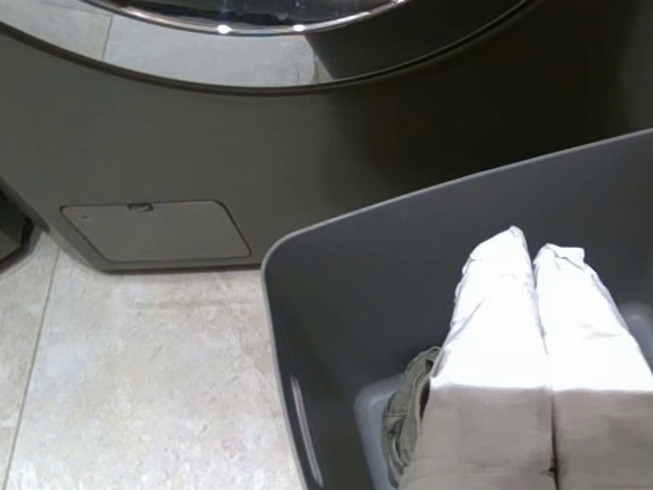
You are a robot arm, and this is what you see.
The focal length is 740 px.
Could you figure out which of pixel (87,14) and pixel (249,372) is farther away? Pixel (249,372)
Camera-to-pixel (553,34) range? 22 inches
Please give distance of pixel (121,247) from pixel (171,323). 4 inches
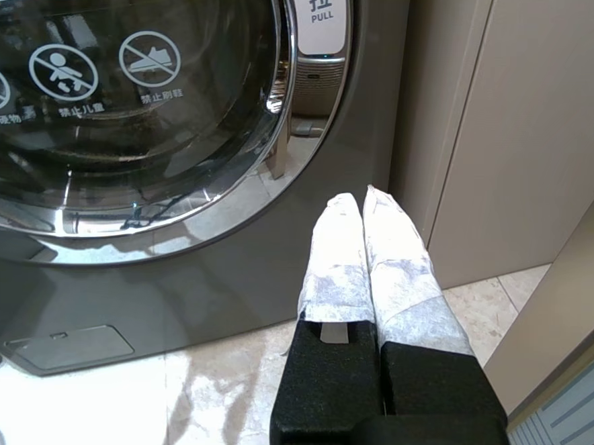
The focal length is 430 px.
Could you figure out which of pixel (44,431) and pixel (477,34) is farther away? Pixel (44,431)
Camera-to-pixel (179,328) range? 30 inches
Please give distance of pixel (132,375) from pixel (153,139). 20 inches
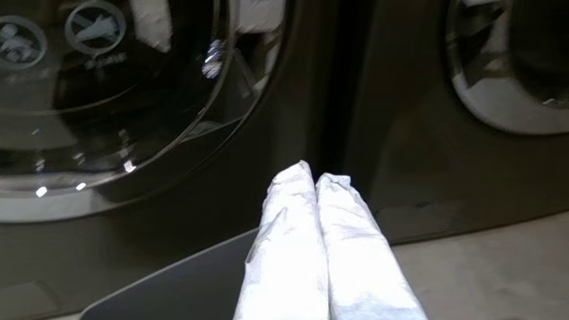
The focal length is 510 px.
Could you figure out which of pixel (256,138) and pixel (64,155) is farther away? Pixel (256,138)
Camera-to-pixel (231,213) range? 31 inches
Please give distance of pixel (252,19) from pixel (36,281). 20 inches
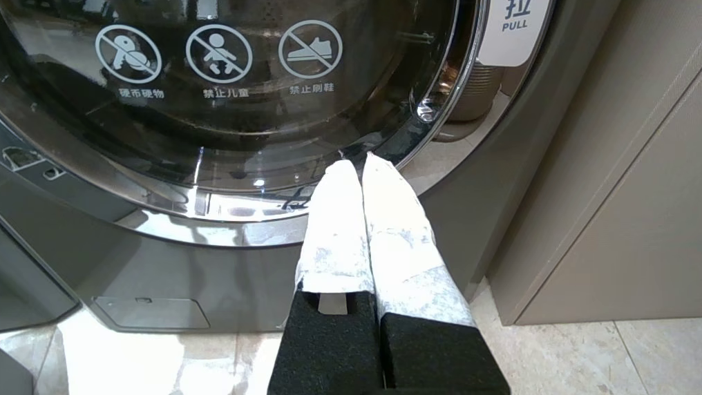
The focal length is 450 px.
Could you figure out which of pixel (85,71) and pixel (266,146) is farther away? Pixel (266,146)
Camera-to-pixel (77,33) range? 14 inches
Please give distance of pixel (85,71) from pixel (667,161). 23 inches
